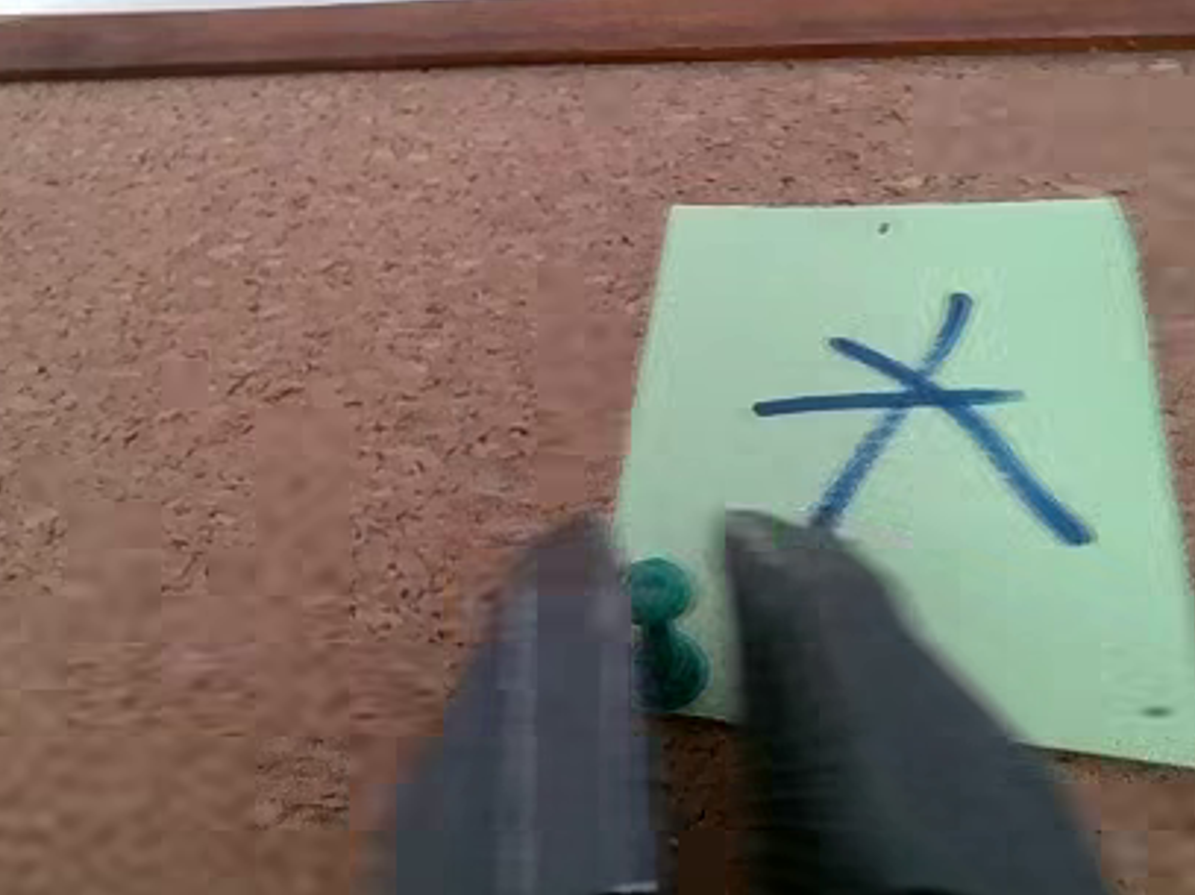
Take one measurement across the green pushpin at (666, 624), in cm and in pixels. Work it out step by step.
Actual span ≈ 1.4 cm
Edge pixels: (656, 559), (681, 710)
Span in the image = sqrt((681 - 656)^2 + (710 - 559)^2) = 153 px
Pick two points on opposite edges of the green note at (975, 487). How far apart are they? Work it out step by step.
Actual span ≈ 5.5 cm
Edge pixels: (617, 495), (1171, 483)
Span in the image = sqrt((1171 - 617)^2 + (495 - 483)^2) = 554 px
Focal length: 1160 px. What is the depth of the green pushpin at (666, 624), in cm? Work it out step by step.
Distance = focal length * actual span / span in the image = 1160 * 1.4 / 153 = 10.6 cm
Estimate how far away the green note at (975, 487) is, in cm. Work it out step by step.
Distance = focal length * actual span / span in the image = 1160 * 5.5 / 554 = 11.5 cm
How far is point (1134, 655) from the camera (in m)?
0.102
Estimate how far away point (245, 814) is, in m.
0.104
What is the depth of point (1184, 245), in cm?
13.4
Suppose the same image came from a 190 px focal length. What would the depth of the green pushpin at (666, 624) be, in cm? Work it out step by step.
Distance = focal length * actual span / span in the image = 190 * 1.4 / 153 = 1.7 cm
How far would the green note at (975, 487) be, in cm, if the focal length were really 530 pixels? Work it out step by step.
Distance = focal length * actual span / span in the image = 530 * 5.5 / 554 = 5.3 cm
